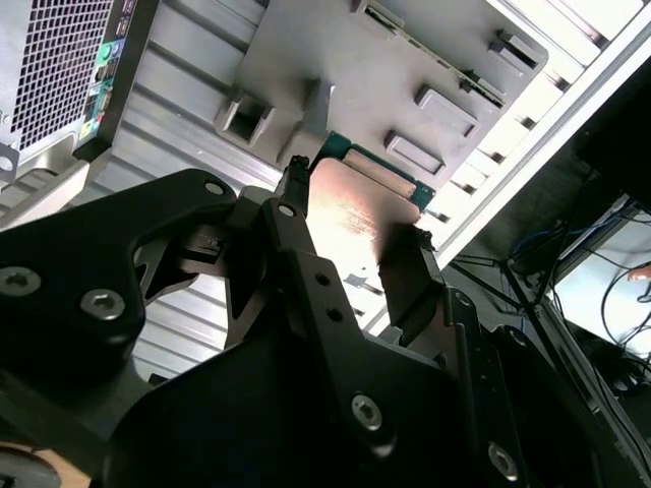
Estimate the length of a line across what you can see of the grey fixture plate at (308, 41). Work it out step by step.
Real size ≈ 22.3 cm
Edges: (244, 60), (510, 103)
Size in pixels = √((510 - 244)² + (103 - 60)²) = 269 px
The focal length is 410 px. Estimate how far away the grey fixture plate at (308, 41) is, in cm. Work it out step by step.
Distance = focal length × real size / size in pixels = 410 × 22.3 / 269 = 34.0 cm
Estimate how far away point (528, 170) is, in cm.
39.0
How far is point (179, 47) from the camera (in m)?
0.339
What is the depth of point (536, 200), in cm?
133.3
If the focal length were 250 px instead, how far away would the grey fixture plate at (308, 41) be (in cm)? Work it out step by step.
Distance = focal length × real size / size in pixels = 250 × 22.3 / 269 = 20.7 cm
